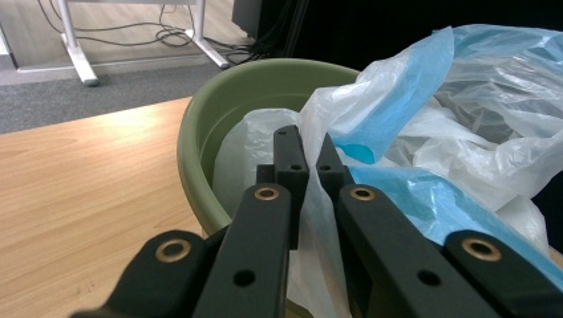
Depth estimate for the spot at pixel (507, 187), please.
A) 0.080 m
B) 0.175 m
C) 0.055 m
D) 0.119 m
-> B
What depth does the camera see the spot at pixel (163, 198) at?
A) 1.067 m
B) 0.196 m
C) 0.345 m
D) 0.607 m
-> C
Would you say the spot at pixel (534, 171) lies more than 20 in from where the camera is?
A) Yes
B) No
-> B
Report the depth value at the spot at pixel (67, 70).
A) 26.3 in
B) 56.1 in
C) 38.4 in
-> B
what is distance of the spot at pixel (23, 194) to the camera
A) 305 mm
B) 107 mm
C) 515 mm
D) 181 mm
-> A
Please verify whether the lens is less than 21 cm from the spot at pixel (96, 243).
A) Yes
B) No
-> B
